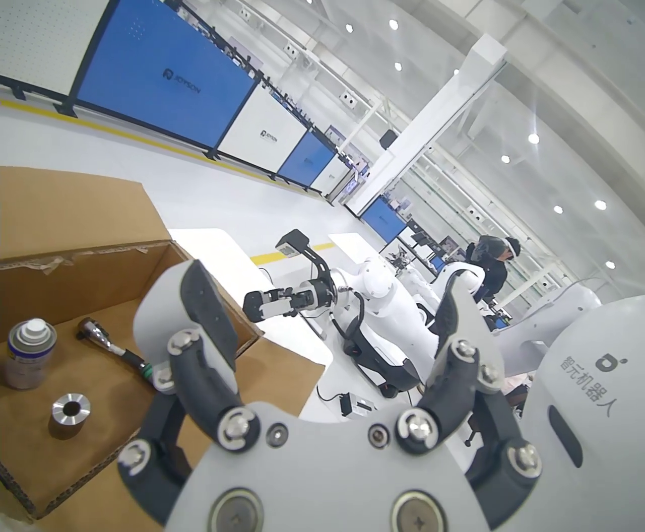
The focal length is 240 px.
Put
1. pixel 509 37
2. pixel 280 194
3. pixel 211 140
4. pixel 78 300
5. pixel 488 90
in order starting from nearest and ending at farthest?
pixel 78 300 → pixel 211 140 → pixel 280 194 → pixel 509 37 → pixel 488 90

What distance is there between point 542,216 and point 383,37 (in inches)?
311.21

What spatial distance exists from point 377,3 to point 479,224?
25.552 ft

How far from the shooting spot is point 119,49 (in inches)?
62.65

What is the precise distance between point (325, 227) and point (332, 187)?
2.68m

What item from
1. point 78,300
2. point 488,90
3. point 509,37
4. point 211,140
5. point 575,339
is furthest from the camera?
point 488,90

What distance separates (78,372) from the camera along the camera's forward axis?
319 millimetres

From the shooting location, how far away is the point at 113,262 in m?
0.33

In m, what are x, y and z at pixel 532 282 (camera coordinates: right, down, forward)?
(6.942, 0.565, 7.900)

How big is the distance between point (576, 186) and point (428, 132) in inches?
182.73

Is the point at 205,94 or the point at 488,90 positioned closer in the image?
the point at 205,94

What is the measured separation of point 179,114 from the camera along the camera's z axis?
2.30 metres

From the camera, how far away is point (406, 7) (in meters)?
6.46

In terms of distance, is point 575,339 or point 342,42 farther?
point 342,42

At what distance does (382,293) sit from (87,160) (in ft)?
6.89

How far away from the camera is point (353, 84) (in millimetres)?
8049

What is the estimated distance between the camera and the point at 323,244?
3.75 metres

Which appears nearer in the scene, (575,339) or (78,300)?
(575,339)

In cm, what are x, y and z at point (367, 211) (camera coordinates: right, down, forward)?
(133.9, -186.8, 814.9)

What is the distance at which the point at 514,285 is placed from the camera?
326.57 inches

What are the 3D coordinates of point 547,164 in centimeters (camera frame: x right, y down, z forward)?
(655.8, -305.9, 676.0)

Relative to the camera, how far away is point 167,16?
164.3 cm

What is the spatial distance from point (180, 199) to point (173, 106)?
1.06 metres
